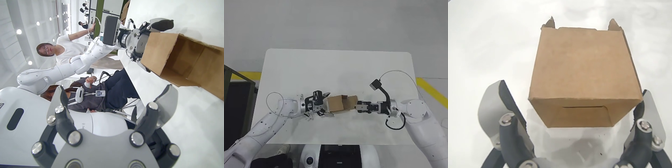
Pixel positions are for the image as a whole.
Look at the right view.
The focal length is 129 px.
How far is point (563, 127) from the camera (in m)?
0.15
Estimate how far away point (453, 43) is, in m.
0.22
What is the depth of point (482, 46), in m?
0.22
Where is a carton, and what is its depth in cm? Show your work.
Pixel: (582, 62)
Opposite edges: (531, 81), (635, 70)
Apparent span = sqrt((635 - 531)^2 + (81 - 70)^2) = 105 px
Real span: about 8.1 cm
Distance = focal length * real span / apparent span = 129 * 8.1 / 105 = 10.0 cm
